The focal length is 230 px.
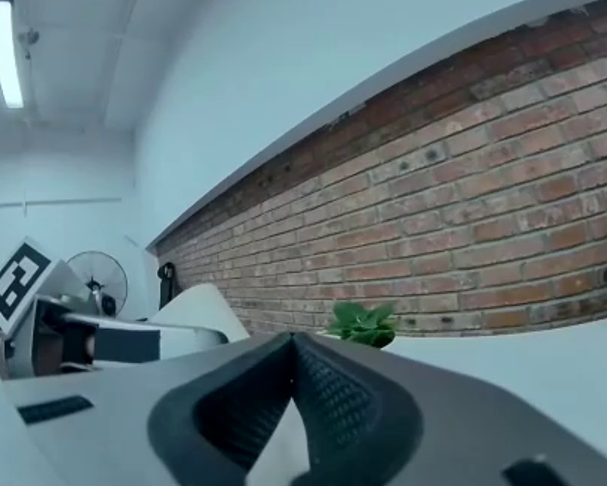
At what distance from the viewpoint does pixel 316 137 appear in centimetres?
81.3

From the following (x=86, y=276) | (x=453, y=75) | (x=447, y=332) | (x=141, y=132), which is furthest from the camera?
(x=141, y=132)

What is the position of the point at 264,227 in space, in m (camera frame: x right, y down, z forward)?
(-0.190, -0.076, 1.092)

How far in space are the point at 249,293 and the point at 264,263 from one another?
0.25 meters

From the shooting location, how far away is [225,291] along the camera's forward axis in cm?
144.5

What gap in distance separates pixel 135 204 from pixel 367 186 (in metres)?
3.18

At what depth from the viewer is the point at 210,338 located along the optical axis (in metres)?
0.12

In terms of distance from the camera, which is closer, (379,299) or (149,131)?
(379,299)

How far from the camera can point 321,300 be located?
0.91m

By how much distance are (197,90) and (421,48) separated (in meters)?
1.32

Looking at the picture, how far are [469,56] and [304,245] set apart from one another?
85.6 centimetres

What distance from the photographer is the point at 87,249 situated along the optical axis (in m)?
2.12

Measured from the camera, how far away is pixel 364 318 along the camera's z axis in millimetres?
412

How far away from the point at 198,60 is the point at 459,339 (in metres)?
1.90

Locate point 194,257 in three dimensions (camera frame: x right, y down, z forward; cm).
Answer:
(-89.8, 12.7, 175.1)

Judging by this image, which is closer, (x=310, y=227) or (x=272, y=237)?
(x=310, y=227)

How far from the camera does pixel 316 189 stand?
0.85 metres

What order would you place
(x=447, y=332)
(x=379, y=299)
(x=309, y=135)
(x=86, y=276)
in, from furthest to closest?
(x=86, y=276), (x=309, y=135), (x=379, y=299), (x=447, y=332)

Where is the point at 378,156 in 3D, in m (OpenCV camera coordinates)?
(0.241, -0.271, 0.672)

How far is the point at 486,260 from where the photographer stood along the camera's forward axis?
0.52m

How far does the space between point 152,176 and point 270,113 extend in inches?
74.10

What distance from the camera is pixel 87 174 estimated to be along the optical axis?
2.19m
